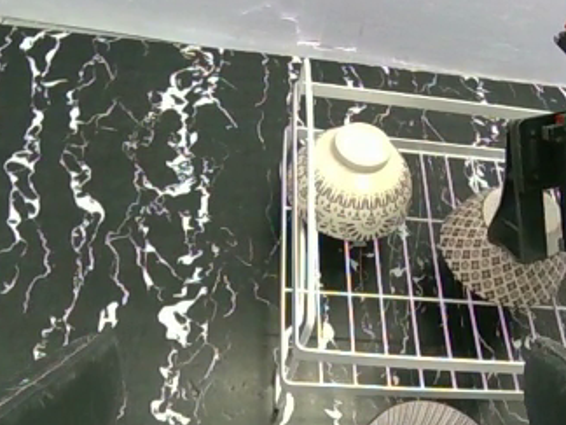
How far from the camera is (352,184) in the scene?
56.4cm

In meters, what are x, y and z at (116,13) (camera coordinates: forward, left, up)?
(0.767, 0.179, 0.214)

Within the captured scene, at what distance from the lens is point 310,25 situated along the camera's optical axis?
2.569 feet

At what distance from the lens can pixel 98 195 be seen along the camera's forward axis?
627 millimetres

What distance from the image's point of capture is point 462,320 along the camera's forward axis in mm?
599

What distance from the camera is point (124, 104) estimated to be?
0.702 metres

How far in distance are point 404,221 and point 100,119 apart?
31.1cm

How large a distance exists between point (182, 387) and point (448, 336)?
232mm

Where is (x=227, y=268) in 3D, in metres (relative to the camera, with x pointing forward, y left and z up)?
(0.598, 0.047, -0.049)

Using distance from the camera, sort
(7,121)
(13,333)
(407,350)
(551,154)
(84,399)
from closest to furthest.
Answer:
(84,399) < (551,154) < (13,333) < (407,350) < (7,121)

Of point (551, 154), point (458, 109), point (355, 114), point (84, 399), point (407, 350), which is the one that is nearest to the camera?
point (84, 399)

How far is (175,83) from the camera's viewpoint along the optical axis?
732 millimetres

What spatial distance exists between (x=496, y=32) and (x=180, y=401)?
54.9 cm

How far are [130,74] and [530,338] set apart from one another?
475mm

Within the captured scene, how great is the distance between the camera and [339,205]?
567mm

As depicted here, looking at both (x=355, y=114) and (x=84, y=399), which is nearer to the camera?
(x=84, y=399)

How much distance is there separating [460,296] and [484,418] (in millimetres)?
118

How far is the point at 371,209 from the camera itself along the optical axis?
56.9 cm

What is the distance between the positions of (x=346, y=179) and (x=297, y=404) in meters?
0.186

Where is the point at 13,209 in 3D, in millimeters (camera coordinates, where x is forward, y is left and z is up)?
(604, 231, 2)

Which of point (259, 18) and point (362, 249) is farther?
point (259, 18)

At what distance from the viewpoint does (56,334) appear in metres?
0.537
